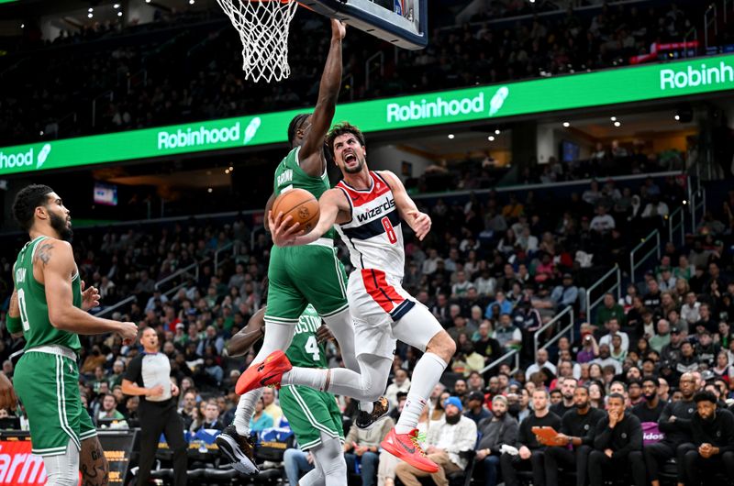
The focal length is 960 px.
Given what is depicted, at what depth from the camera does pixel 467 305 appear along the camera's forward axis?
18.8 m

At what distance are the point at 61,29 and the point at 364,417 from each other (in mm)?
34311

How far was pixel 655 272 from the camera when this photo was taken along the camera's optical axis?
746 inches

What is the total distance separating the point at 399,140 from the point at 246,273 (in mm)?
8307

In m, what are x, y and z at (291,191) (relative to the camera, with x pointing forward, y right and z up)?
(6.20, -0.49, 0.34)

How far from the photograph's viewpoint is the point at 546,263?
20.0 meters

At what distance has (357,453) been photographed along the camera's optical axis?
13828 mm

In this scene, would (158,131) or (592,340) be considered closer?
(592,340)

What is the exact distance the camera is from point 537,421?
514 inches

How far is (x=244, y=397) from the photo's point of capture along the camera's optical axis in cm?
718

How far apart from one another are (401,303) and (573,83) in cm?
1419

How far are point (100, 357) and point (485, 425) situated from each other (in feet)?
36.3

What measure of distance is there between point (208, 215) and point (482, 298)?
484 inches

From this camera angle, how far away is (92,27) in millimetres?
35094

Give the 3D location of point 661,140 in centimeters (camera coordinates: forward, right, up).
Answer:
(3138, 966, 336)

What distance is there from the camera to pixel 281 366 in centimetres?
654

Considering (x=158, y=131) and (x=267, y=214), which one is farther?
(x=158, y=131)

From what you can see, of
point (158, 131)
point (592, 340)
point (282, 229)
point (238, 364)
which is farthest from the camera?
point (158, 131)

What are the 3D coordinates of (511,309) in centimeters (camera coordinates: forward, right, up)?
(1834, 278, -128)

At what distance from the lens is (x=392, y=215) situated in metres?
6.82

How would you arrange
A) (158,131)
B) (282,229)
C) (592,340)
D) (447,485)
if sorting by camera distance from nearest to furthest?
(282,229) → (447,485) → (592,340) → (158,131)

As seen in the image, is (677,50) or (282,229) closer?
(282,229)

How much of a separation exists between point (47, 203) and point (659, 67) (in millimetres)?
15154
